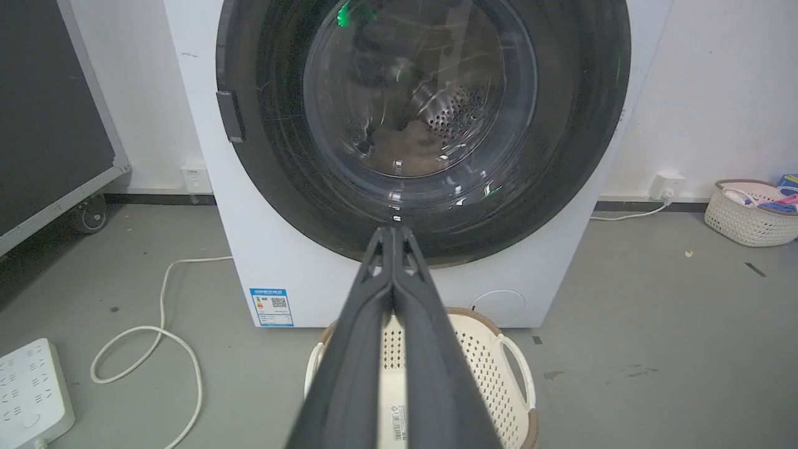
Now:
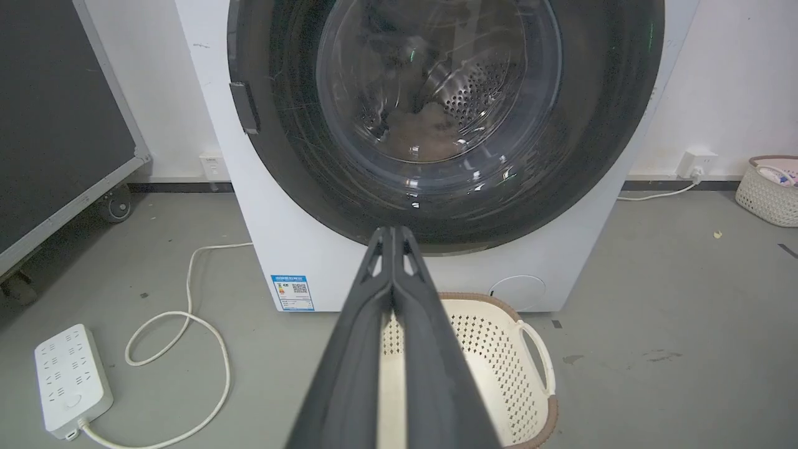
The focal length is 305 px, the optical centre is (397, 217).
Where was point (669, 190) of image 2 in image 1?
[642, 211]
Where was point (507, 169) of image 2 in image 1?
[488, 184]
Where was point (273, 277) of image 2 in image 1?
[252, 290]
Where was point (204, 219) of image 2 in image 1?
[182, 231]
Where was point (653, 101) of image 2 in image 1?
[622, 123]
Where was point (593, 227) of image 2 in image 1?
[569, 242]
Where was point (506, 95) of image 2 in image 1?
[487, 115]
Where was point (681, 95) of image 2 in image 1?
[651, 121]
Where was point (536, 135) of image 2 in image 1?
[514, 152]
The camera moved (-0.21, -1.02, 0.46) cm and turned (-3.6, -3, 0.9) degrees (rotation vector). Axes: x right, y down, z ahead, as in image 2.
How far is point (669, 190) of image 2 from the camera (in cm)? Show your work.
In image 1: (642, 211)
Lens distortion: too large to triangulate
Estimated depth ≈ 108.4 cm
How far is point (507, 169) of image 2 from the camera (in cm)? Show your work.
In image 1: (488, 184)
Lens distortion: small
Without the rotation = (488, 184) rotated by (3.6, 3, -0.9) degrees = (506, 162)
Parallax in y = 162 - 169 = -7 px, too small to triangulate
Estimated depth ≈ 43.5 cm
